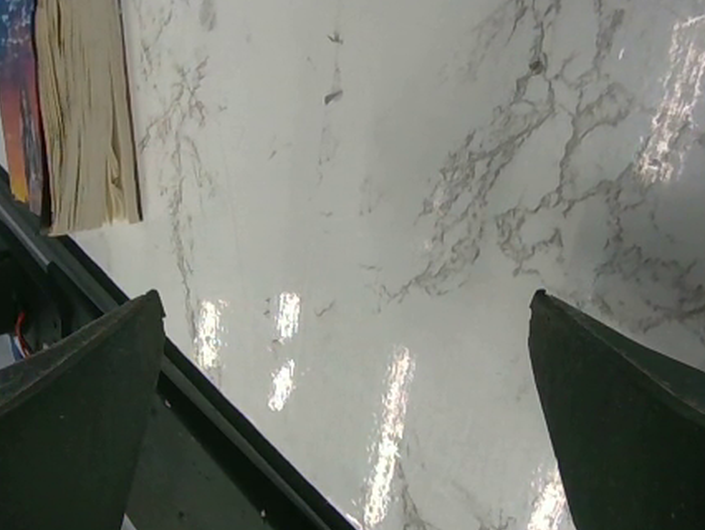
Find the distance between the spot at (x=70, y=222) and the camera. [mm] 318 mm.
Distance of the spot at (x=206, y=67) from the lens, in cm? 26.5 cm.
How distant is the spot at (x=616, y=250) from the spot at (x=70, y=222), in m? 0.263 m.
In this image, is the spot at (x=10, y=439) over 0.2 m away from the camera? No.
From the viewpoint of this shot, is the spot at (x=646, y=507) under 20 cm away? Yes.
